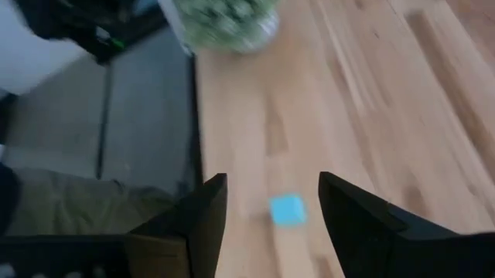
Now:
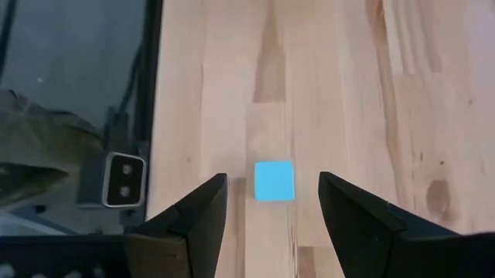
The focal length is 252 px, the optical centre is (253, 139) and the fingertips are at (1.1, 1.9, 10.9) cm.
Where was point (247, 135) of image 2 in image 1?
[266, 180]
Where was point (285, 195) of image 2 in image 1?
[297, 219]
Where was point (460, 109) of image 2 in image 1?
[415, 130]
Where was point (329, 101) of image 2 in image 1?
[318, 145]
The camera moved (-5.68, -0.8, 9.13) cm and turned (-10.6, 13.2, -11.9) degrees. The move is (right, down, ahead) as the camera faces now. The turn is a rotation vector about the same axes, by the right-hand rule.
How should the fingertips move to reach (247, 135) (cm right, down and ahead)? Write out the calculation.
In image 1: (266, 180)
Lens distortion: small
Without the rotation = (266, 180) rotated by (10.6, -13.2, 11.9) degrees = (204, 129)
Disparity in x = 204 - 247 = -43 px
Pixels from centre = 204 - 253 = -49 px
Depth = (focal length * move right - pixels from centre * move ahead) / disparity = (252 * (-5.68) - (-49) * 9.13) / (-43) = (-1431.36 - (-447.37)) / (-43) = -983.99 / (-43) = 22.9 cm
Right of the camera = (x - centre x) * depth / focal length = (247 - 253) * 22.9 / 252 = -0.5 cm
Down from the camera = (y - centre y) * depth / focal length = (135 - 139) * 22.9 / 252 = -0.4 cm
Offset = (right, down, depth) - fingertips = (-0.5, -0.4, 22.9) - (1.1, 1.9, 10.9) = (-1.6, -2.3, 12.0) cm
Between the fingers? no
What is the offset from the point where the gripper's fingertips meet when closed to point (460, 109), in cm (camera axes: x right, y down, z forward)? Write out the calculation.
In image 1: (415, 130)
Lens distortion: small
Without the rotation = (415, 130) rotated by (10.6, -13.2, 11.9) degrees = (347, 111)
Disparity in x = 347 - 460 = -113 px
Pixels from centre = 347 - 253 = 94 px
Depth = (focal length * move right - pixels from centre * move ahead) / disparity = (252 * (-5.68) - 94 * 9.13) / (-113) = (-1431.36 - 858.22) / (-113) = -2289.58 / (-113) = 20.3 cm
Right of the camera ~ 17.0 cm
Down from the camera ~ -2.5 cm
Offset = (right, down, depth) - fingertips = (17.0, -2.5, 20.3) - (1.1, 1.9, 10.9) = (15.9, -4.4, 9.4) cm
Between the fingers? no
